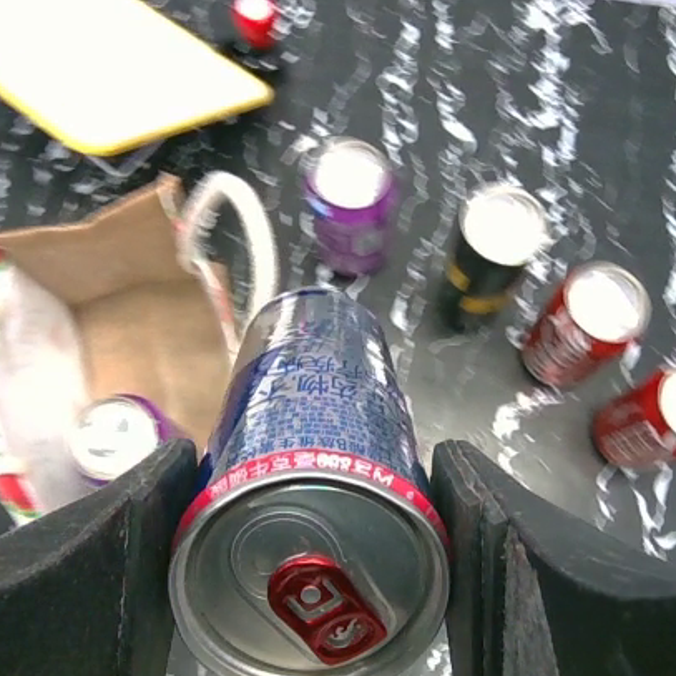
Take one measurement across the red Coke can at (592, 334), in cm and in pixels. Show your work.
True size ~ 5.8 cm
Edges: (554, 296), (615, 357)
Apparent size = sqrt((615 - 554)**2 + (357 - 296)**2) = 86 px
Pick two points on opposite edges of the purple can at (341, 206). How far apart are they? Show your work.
True size ~ 6.2 cm
Edges: (309, 206), (396, 206)
Apparent size = 396 - 309 = 87 px
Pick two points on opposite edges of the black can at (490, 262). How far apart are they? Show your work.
True size ~ 4.9 cm
Edges: (457, 236), (516, 282)
Apparent size = sqrt((516 - 457)**2 + (282 - 236)**2) = 75 px
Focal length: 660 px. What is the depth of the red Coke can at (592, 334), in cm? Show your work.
Distance = focal length * true size / apparent size = 660 * 5.8 / 86 = 44.5 cm
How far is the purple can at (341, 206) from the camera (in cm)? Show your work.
Distance = focal length * true size / apparent size = 660 * 6.2 / 87 = 47.0 cm
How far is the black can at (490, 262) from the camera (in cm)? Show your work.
Distance = focal length * true size / apparent size = 660 * 4.9 / 75 = 43.1 cm
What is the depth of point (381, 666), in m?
0.121
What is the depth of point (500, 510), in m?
0.099
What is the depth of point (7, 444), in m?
0.401
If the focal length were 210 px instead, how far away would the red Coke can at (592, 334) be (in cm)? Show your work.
Distance = focal length * true size / apparent size = 210 * 5.8 / 86 = 14.2 cm
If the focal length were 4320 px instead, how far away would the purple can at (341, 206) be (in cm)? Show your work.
Distance = focal length * true size / apparent size = 4320 * 6.2 / 87 = 307.9 cm
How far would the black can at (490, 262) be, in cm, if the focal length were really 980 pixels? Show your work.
Distance = focal length * true size / apparent size = 980 * 4.9 / 75 = 64.0 cm
